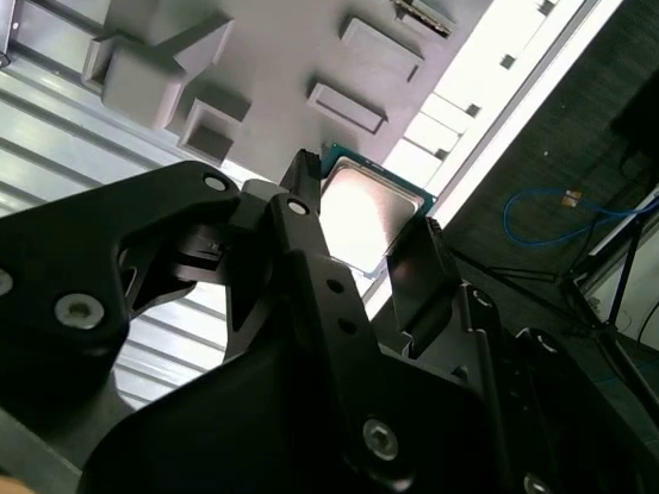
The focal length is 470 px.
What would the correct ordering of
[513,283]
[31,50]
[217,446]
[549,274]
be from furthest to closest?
[549,274] → [513,283] → [31,50] → [217,446]

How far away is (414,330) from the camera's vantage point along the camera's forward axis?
133mm

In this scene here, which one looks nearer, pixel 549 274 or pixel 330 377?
pixel 330 377

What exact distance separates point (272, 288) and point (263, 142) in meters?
0.28

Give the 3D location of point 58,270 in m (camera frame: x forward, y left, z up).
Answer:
(0.069, 0.040, -0.003)

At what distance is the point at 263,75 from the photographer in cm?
32.9

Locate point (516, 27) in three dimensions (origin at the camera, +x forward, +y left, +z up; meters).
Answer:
(0.316, -0.127, 0.149)

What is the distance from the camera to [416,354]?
127 mm

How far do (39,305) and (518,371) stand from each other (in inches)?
3.26

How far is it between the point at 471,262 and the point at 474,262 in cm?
1.6

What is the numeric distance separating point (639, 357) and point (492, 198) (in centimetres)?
75.6

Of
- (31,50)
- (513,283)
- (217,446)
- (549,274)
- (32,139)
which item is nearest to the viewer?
(217,446)

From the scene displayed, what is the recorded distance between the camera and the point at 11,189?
1.282ft

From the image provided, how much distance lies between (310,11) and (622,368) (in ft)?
3.70

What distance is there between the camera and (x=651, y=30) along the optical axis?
42.68 inches

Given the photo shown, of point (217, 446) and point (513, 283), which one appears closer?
point (217, 446)

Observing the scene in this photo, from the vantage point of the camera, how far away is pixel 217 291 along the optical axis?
44.4 centimetres

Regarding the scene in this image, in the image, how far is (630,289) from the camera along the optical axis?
52.07 inches

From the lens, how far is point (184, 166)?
0.350 feet

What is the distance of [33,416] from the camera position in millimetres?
61

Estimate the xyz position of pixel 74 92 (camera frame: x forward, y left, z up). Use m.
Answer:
(0.345, 0.189, 0.115)

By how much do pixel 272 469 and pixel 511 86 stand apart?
34.1 cm

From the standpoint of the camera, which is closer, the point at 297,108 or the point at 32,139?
the point at 297,108
